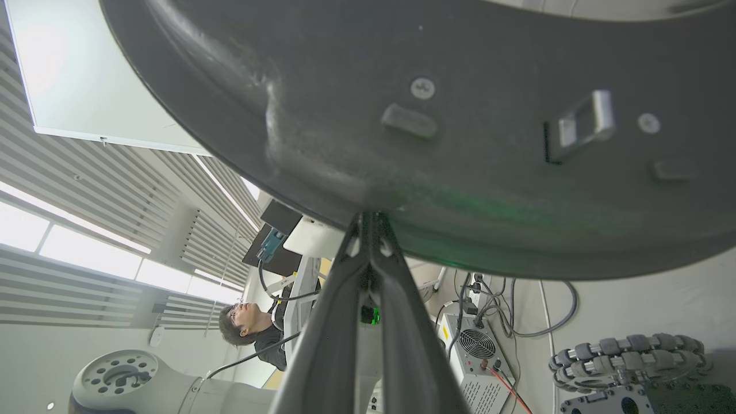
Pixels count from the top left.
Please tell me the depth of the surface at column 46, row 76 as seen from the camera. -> roughly 88.1 centimetres
